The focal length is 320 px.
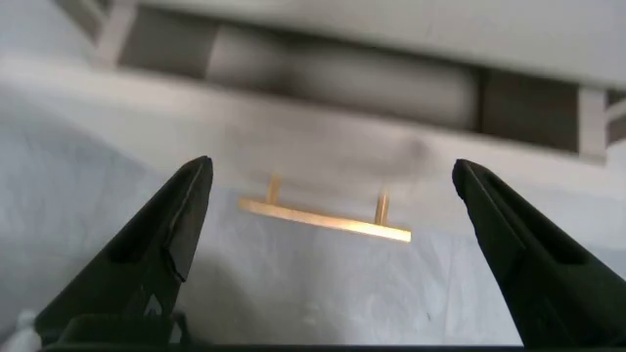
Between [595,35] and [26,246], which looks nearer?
[595,35]

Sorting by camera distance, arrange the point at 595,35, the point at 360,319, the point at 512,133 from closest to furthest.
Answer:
1. the point at 595,35
2. the point at 512,133
3. the point at 360,319

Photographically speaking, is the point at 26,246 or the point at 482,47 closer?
the point at 482,47

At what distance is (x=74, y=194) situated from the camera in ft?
2.22

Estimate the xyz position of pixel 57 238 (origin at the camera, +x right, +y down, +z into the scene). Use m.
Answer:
(-0.534, 0.130, 0.664)

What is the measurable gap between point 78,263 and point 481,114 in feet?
2.55

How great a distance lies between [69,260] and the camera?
0.66 meters

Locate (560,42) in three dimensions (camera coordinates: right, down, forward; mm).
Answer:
(105, -57, 134)

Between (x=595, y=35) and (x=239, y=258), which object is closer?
(x=595, y=35)

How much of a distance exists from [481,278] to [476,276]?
1.1cm

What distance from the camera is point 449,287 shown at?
645 millimetres

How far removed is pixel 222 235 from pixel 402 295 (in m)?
0.39

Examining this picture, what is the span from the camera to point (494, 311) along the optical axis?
2.085 feet

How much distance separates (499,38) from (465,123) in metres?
0.24

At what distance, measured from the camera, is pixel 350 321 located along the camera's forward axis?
0.64m

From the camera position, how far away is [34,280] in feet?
2.13

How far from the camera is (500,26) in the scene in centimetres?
13.1

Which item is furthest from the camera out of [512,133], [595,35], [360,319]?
[360,319]

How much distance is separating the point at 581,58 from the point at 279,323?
63.4 centimetres

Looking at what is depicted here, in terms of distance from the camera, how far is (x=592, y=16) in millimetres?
121

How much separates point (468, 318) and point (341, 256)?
0.906ft

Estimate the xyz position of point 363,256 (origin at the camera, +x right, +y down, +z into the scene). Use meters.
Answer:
(0.105, 0.166, 0.655)

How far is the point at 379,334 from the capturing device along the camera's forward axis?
631 mm
